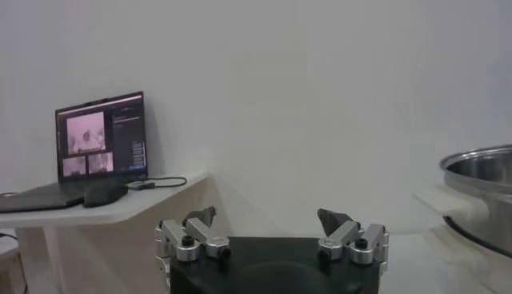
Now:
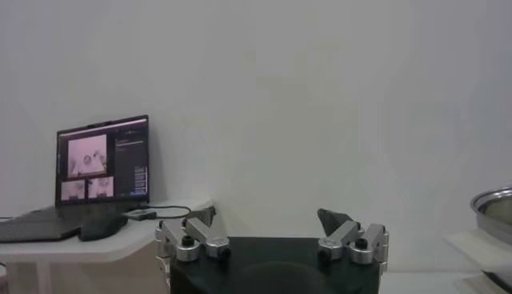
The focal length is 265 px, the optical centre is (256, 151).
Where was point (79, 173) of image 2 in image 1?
[79, 150]
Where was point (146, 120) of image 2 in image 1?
[141, 96]
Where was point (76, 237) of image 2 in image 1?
[80, 205]
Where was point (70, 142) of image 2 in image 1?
[69, 120]
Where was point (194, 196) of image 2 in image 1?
[191, 169]
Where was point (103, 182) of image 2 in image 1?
[103, 158]
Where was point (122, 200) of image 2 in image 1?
[121, 174]
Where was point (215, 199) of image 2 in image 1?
[212, 172]
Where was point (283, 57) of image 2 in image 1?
[274, 31]
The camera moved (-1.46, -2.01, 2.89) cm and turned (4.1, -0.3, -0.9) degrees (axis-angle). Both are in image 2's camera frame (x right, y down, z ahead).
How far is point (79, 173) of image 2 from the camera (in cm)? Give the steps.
Same point in image 1: (79, 150)
Lens distortion: small
With the camera's turn undone = (79, 150) rotated by (-4.1, 0.3, 0.9) degrees = (81, 166)
Parallax in y = 166 - 173 = -7 px, too small to triangulate
Estimated depth ≈ 77.7 cm
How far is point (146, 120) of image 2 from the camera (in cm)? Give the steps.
Same point in image 1: (141, 96)
Lens distortion: small
With the camera's turn undone = (141, 96) rotated by (-4.1, 0.3, 0.9) degrees = (145, 114)
Parallax in y = 114 - 120 = -6 px, too small to triangulate
Estimated depth ≈ 73.7 cm
